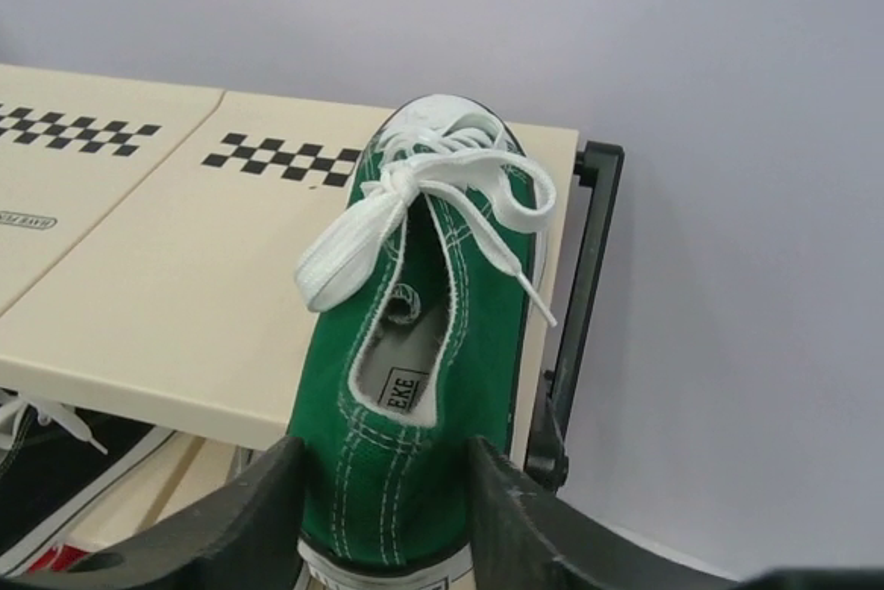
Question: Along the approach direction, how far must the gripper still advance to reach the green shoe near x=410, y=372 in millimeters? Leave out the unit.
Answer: 23

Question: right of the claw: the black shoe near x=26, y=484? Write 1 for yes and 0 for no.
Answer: 0

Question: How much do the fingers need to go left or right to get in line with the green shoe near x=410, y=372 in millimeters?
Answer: right: 7

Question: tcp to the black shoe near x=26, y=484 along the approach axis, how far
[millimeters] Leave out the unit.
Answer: 102

